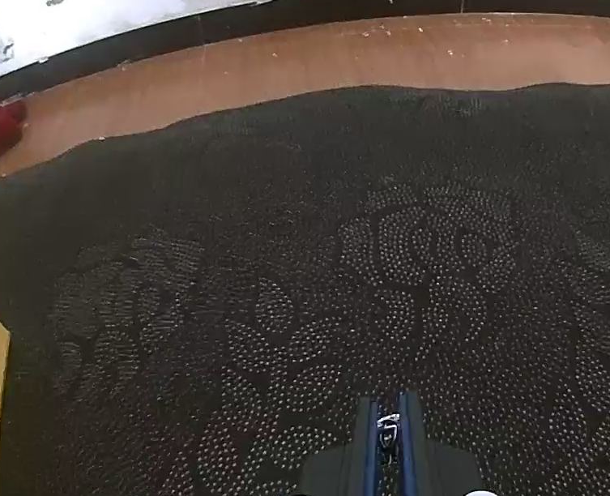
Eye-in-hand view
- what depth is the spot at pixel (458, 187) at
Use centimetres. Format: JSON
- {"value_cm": 26.5}
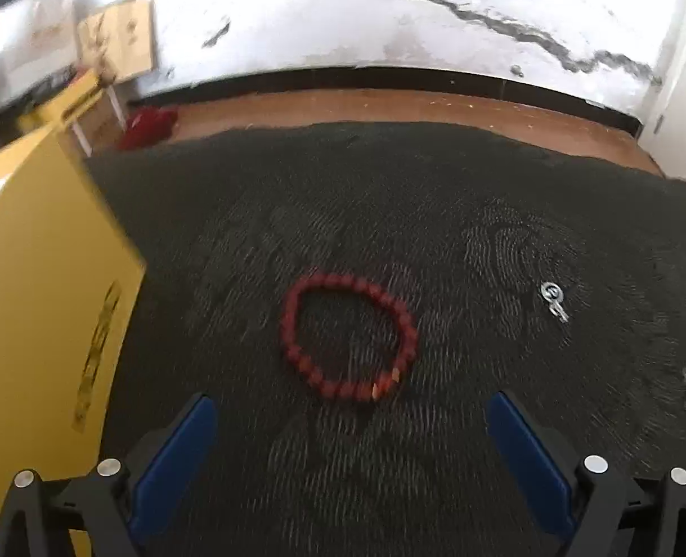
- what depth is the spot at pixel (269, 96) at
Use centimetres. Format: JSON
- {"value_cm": 127.0}
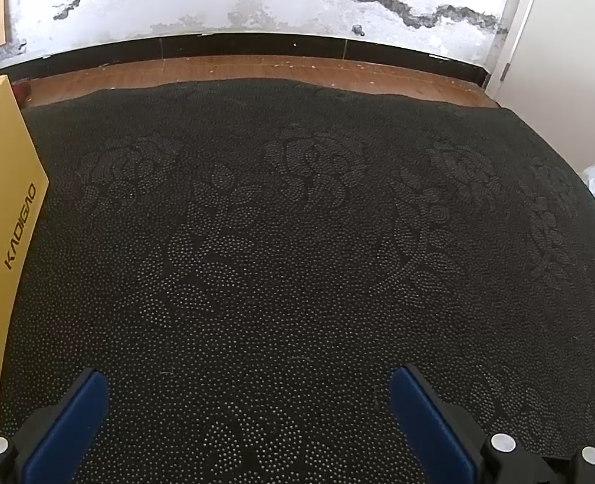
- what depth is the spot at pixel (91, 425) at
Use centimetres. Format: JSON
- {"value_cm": 8.4}
